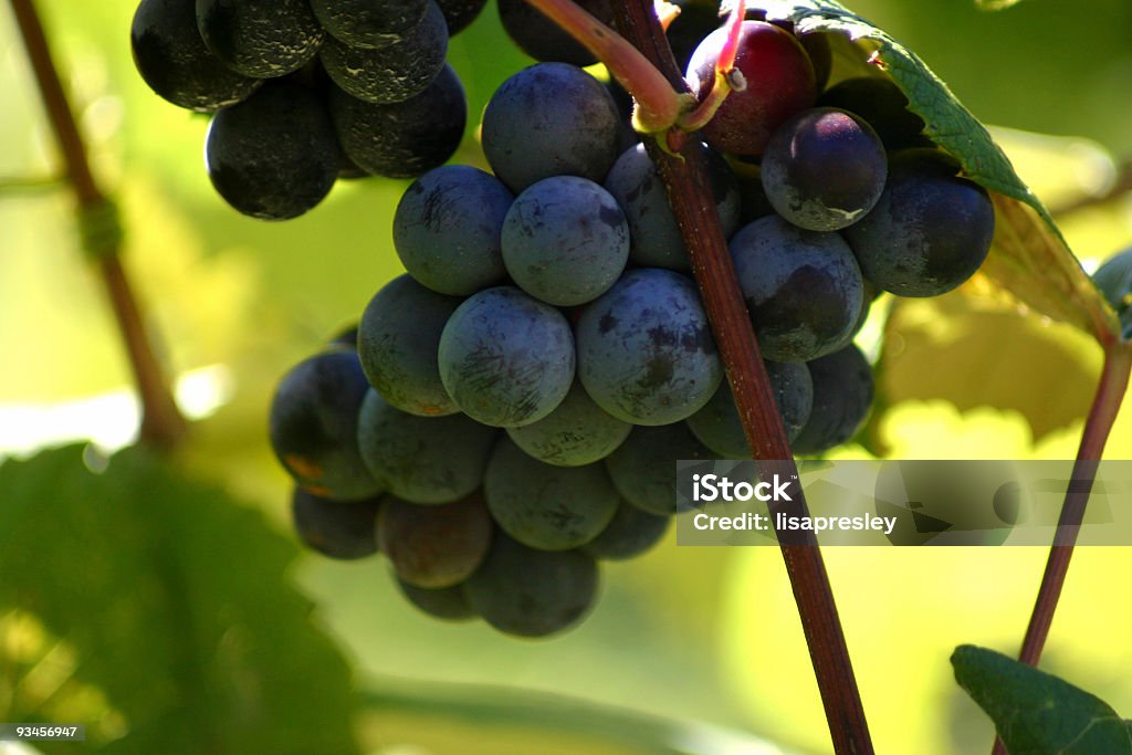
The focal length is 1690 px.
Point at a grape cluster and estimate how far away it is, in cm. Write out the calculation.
Position in the image: (610, 325)
Opposite edges: (304, 539), (910, 115)
Apparent size = sqrt((910 - 304)^2 + (539 - 115)^2) = 740 px
Actual size: about 8.6 cm
Distance = focal length * actual size / apparent size = 1690 * 8.6 / 740 = 19.6 cm
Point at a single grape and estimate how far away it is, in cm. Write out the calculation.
Position in the image: (648, 348)
Opposite edges: (635, 270), (660, 423)
Apparent size = sqrt((660 - 635)^2 + (423 - 270)^2) = 155 px
Actual size: about 1.8 cm
Distance = focal length * actual size / apparent size = 1690 * 1.8 / 155 = 19.6 cm
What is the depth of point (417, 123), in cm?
20.6
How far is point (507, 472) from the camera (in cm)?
22.5
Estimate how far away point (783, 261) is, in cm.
19.4
